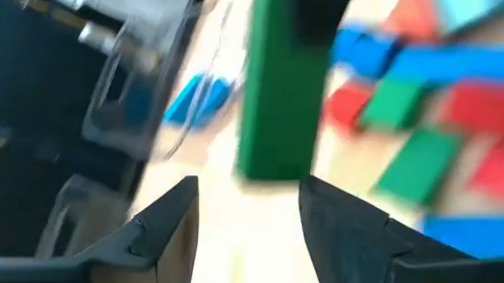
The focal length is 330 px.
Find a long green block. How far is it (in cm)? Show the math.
Position in the image: (419, 168)
Edge pixels: (399, 152), (442, 178)
Span in pixels = √((442 - 399)² + (178 - 152)²) = 50 px
Actual span ≈ 2.9 cm
Distance from the camera = focal length · actual span / span in pixels = 330 · 2.9 / 50 = 19.1 cm
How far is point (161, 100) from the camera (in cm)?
51.4
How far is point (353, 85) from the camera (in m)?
0.262
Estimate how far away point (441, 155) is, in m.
0.198
